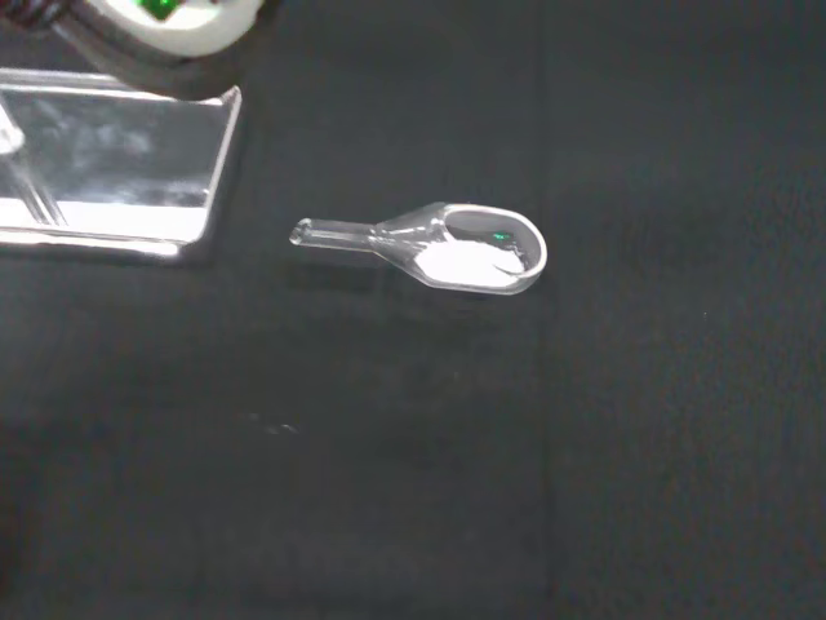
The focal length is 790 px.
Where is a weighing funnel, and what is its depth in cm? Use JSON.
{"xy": [444, 248], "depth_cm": 32.5}
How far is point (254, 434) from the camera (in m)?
0.296
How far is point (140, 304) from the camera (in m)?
0.328
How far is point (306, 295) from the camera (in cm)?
33.0
